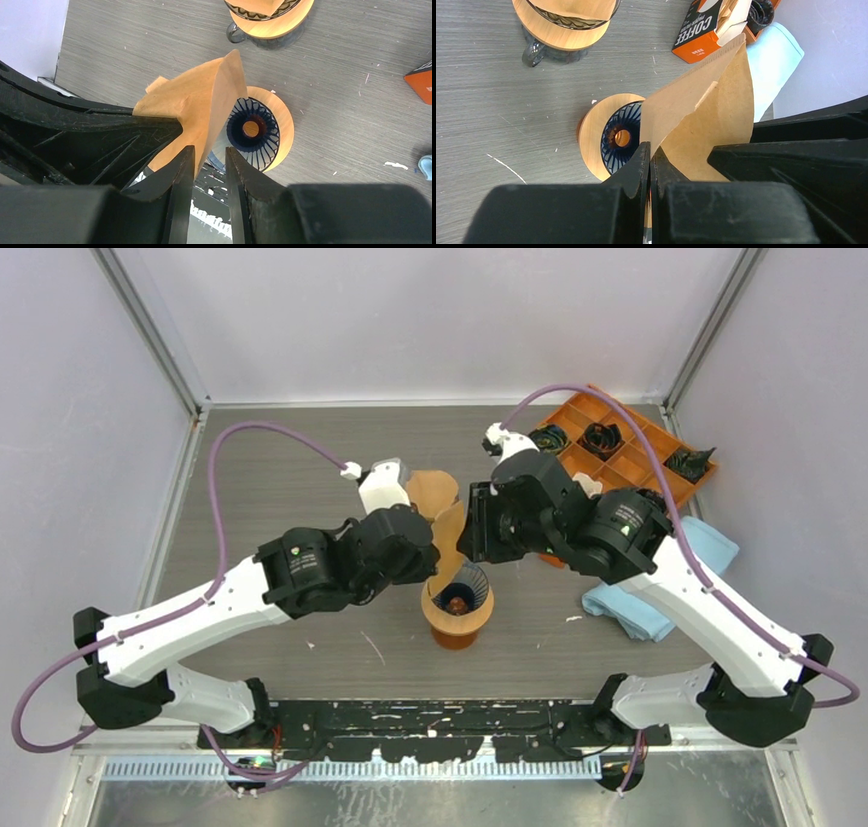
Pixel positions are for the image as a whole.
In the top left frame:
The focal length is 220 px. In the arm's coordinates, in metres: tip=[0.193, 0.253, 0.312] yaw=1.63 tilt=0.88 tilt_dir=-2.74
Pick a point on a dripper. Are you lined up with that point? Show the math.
Dripper: at (257, 129)
Going straight down, the gripper lands at: (258, 130)
Offset right in the picture ≈ -0.001 m
Offset up in the picture ≈ 0.001 m
Picture right, in the arm's axes = (cos(yaw), sin(yaw)) = (cos(1.63), sin(1.63)) = (-0.059, 0.998)
Picture up, in the arm's axes = (-sin(yaw), cos(yaw)) = (-0.998, -0.059)
Move = offset right * picture right + offset up * picture up = -0.001 * (-0.059, 0.998) + 0.001 * (-0.998, -0.059) = (-0.001, -0.001) m
Goal = tip + move = (0.193, 0.253) + (-0.001, -0.001) = (0.192, 0.252) m
Distance to move = sqrt((-0.001)^2 + (-0.001)^2) = 0.001 m
Lined up (within 0.02 m)? 0.001 < 0.02, so yes
